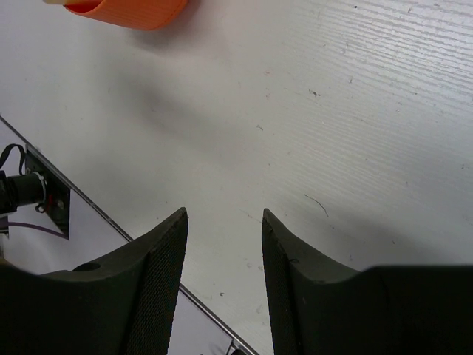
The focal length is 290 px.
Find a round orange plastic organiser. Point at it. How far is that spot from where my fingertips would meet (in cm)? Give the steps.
Where the fingertips would meet: at (224, 214), depth ≈ 14.9 cm
Round orange plastic organiser: at (134, 14), depth ≈ 27.0 cm
Forward = object depth - fingertip depth = 27.0 - 14.9 = 12.1 cm
Right of the fingertips ≈ -9.0 cm
Down from the fingertips ≈ -17.4 cm
Straight-line distance = √(forward² + right² + down²) = √(12.1² + (-9.0)² + (-17.4)²) = 23.0 cm
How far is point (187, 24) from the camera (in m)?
0.316
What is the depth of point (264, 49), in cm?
26.8
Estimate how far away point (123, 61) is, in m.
0.392
